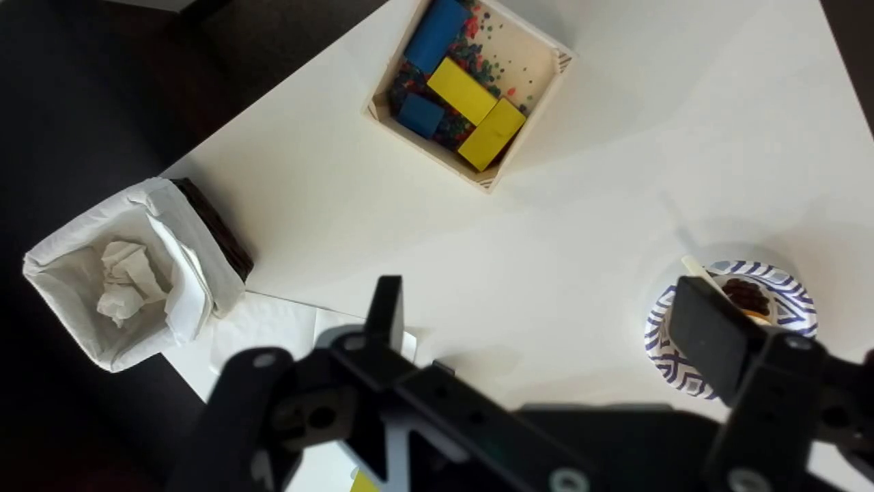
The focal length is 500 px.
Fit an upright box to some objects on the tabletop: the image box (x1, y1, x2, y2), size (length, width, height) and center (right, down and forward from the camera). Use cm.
- white paper sheet: [148, 217, 212, 344], [11.2, 7.2, 10.5], [-23.4, 2.3, 51.0] cm

